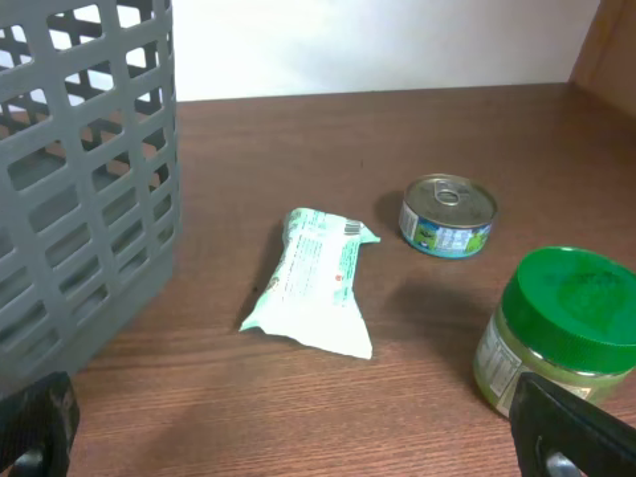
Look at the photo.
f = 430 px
Is a rightward sweep from the image centre the one that risks meeting the jar at (578, 323)?
Options: yes | no
yes
If the robot's leftward approach in the camera view was meant to end in line with the jar at (578, 323), which error did it make, overshot or stopped short?
Options: overshot | stopped short
overshot
